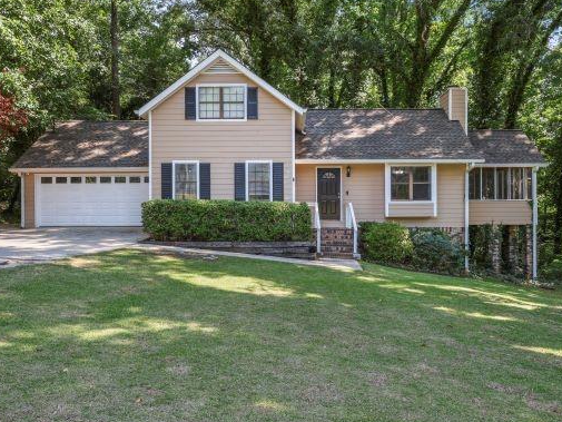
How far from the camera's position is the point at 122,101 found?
2817 centimetres

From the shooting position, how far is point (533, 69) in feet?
75.3

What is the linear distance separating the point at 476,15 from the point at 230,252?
57.1 feet

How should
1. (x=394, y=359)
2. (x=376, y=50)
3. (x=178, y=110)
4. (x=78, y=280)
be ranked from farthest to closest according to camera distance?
(x=376, y=50)
(x=178, y=110)
(x=78, y=280)
(x=394, y=359)

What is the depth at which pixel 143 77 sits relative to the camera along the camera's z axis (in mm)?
26635

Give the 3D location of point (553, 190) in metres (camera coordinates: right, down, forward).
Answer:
(13.43, -0.99, 23.58)

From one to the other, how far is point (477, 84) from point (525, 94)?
2.83 metres

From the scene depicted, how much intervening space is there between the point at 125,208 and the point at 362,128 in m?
9.45

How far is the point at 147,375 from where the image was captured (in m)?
4.27

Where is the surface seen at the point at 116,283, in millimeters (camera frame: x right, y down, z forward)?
(-2769, 1216, 8214)

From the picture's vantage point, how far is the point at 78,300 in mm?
6911

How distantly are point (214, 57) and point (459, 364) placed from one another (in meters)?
13.1

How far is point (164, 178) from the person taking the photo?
16104 millimetres

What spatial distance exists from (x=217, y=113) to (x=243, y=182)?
244 centimetres

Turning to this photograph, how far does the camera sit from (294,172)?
52.5 ft

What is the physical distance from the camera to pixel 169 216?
1386 cm

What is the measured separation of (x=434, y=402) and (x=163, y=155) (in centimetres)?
1359

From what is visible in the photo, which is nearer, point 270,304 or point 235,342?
point 235,342

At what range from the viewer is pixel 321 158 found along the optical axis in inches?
635

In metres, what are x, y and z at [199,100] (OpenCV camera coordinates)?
(-2.67, -3.63, 15.99)

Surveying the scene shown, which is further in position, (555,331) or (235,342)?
(555,331)

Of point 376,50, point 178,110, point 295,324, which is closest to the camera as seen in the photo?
point 295,324
